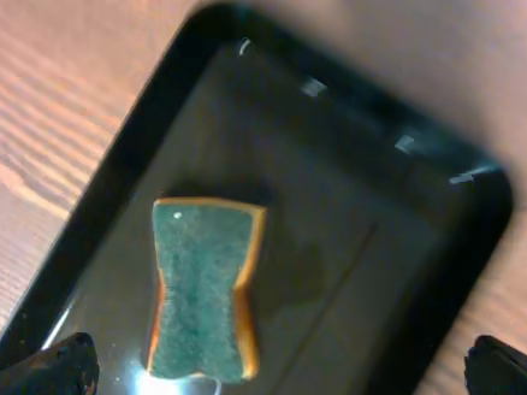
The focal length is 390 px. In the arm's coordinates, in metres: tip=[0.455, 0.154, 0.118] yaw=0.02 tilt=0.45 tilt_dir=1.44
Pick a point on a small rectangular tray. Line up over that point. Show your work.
Small rectangular tray: at (400, 241)
Going straight down, the gripper lands at: (262, 275)
Error right in the picture ≈ 0.078 m
Error up in the picture ≈ 0.020 m
Picture right, in the arm's axes = (cos(yaw), sin(yaw)) = (cos(0.02), sin(0.02)) = (1.000, 0.020)
Picture up, in the arm's axes = (-sin(yaw), cos(yaw)) = (-0.020, 1.000)
Move = error right * picture right + error up * picture up = 0.078 * (1.000, 0.020) + 0.020 * (-0.020, 1.000) = (0.078, 0.022) m
Goal = tip + move = (0.455, 0.154) + (0.078, 0.022) = (0.533, 0.176) m
Length of the move = sqrt(0.078^2 + 0.022^2) = 0.081 m
Lined up before moving (within 0.02 m)? 0.081 >= 0.02, so no
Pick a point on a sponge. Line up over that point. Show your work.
Sponge: at (205, 289)
Going straight down, the gripper lands at: (262, 275)
Error right in the picture ≈ -0.029 m
Error up in the picture ≈ -0.002 m
Picture right, in the arm's axes = (cos(yaw), sin(yaw)) = (cos(0.02), sin(0.02)) = (1.000, 0.020)
Picture up, in the arm's axes = (-sin(yaw), cos(yaw)) = (-0.020, 1.000)
Move = error right * picture right + error up * picture up = -0.029 * (1.000, 0.020) + (-0.002) * (-0.020, 1.000) = (-0.029, -0.003) m
Goal = tip + move = (0.455, 0.154) + (-0.029, -0.003) = (0.426, 0.151) m
Length of the move = sqrt((-0.029)^2 + (-0.003)^2) = 0.029 m
Lined up before moving (within 0.02 m)? 0.029 >= 0.02, so no
